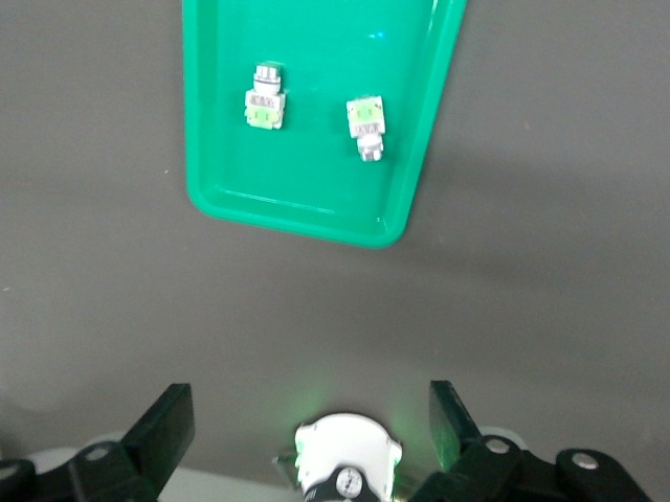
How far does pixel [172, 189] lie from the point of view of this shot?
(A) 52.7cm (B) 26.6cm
A
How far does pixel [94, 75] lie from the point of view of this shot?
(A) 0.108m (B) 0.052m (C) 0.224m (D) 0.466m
D
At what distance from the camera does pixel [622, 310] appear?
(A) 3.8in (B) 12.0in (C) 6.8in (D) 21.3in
D
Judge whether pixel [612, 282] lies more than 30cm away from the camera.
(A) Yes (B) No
A
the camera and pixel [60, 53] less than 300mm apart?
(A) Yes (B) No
B
